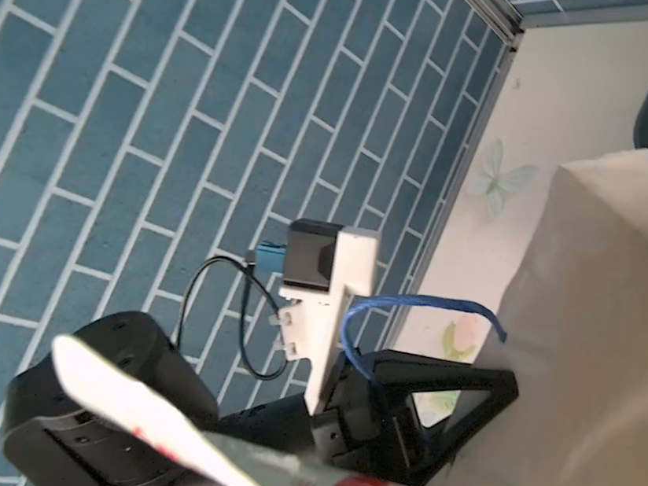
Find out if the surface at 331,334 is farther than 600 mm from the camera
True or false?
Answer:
False.
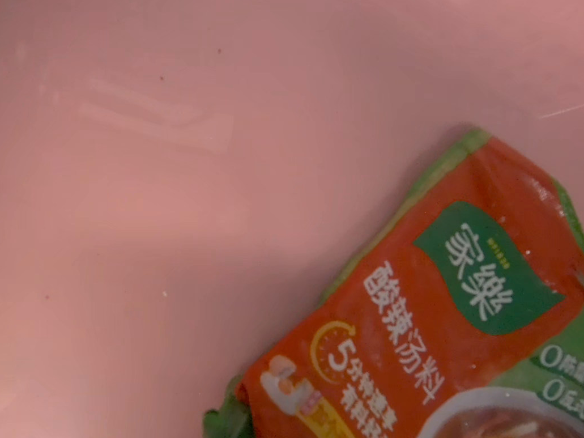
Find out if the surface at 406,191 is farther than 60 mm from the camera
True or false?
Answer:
True.
